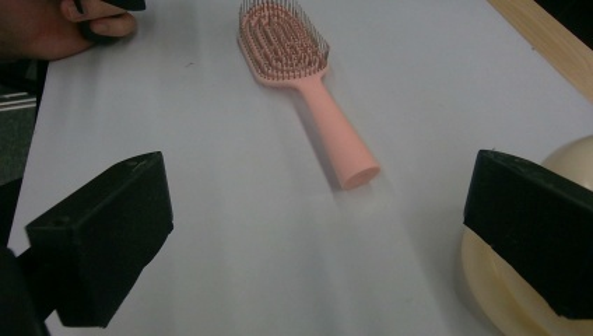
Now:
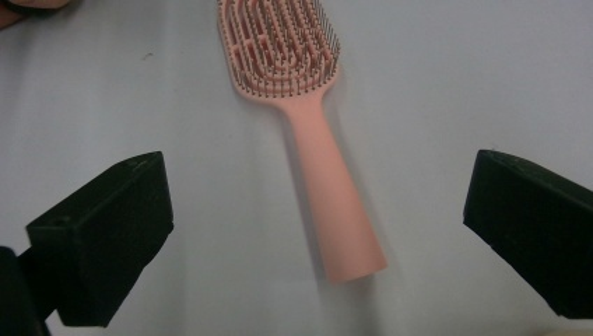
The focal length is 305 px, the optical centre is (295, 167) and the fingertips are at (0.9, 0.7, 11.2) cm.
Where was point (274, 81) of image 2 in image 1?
[286, 71]
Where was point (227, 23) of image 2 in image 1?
[246, 39]
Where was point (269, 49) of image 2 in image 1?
[279, 55]
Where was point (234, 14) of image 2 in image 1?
[251, 33]
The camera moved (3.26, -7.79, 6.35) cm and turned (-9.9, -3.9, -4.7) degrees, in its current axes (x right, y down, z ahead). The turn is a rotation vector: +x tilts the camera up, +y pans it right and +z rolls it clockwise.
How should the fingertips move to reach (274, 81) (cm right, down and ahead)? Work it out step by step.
In image 1: (286, 71)
Lens distortion: small
Without the rotation = (286, 71) rotated by (9.9, 3.9, 4.7) degrees = (318, 9)
Shift in y = 9 - 81 = -72 px
Pixels from centre = 9 - 167 = -158 px
Depth = (focal length · move down - pixels from centre · move ahead) / shift = (305 · (-7.79) - (-158) · 6.35) / (-72) = (-2375.95 - (-1003.3)) / (-72) = -1372.65 / (-72) = 19.1 cm
Right of the camera = (x - centre x) · depth / focal length = (274 - 295) · 19.1 / 305 = -1.3 cm
Down from the camera = (y - centre y) · depth / focal length = (81 - 167) · 19.1 / 305 = -5.4 cm
Offset = (right, down, depth) - fingertips = (-1.3, -5.4, 19.1) - (0.9, 0.7, 11.2) = (-2.2, -6.1, 7.9) cm
Between the fingers? no
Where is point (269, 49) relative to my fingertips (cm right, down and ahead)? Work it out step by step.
In image 1: (279, 55)
Lens distortion: small
Without the rotation = (279, 55) rotated by (9.9, 3.9, 4.7) degrees = (312, -10)
Shift in y = -10 - 49 = -59 px
Pixels from centre = -10 - 167 = -177 px
Depth = (focal length · move down - pixels from centre · move ahead) / shift = (305 · (-7.79) - (-177) · 6.35) / (-59) = (-2375.95 - (-1123.95)) / (-59) = -1252 / (-59) = 21.2 cm
Right of the camera = (x - centre x) · depth / focal length = (269 - 295) · 21.2 / 305 = -1.8 cm
Down from the camera = (y - centre y) · depth / focal length = (49 - 167) · 21.2 / 305 = -8.2 cm
Offset = (right, down, depth) - fingertips = (-1.8, -8.2, 21.2) - (0.9, 0.7, 11.2) = (-2.7, -8.9, 10.0) cm
Between the fingers? no
